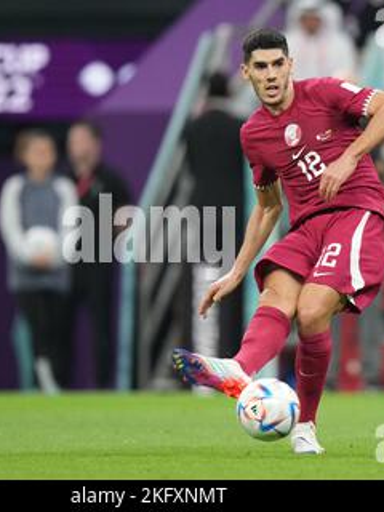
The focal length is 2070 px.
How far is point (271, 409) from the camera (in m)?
9.18
